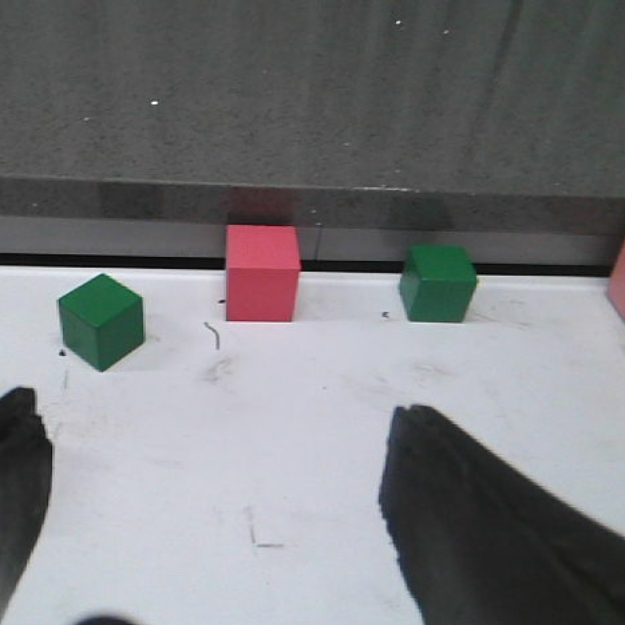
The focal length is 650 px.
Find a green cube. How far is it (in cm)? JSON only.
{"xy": [101, 321], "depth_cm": 48.5}
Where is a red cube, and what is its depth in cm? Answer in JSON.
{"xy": [264, 272], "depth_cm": 52.8}
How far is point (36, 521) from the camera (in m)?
0.107
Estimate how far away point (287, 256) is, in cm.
53.8
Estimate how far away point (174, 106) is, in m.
0.661
